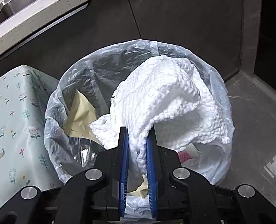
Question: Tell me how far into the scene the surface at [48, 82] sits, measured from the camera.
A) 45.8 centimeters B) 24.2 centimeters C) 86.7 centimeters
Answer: A)

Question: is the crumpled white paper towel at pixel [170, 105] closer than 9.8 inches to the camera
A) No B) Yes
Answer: B)

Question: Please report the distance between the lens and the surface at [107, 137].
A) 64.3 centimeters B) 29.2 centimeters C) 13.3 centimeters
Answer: C)

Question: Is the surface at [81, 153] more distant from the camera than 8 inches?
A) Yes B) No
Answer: A)

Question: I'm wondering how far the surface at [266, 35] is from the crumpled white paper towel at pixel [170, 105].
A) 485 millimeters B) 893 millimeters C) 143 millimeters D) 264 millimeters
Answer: B)

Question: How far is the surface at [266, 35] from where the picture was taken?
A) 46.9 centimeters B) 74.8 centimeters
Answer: B)

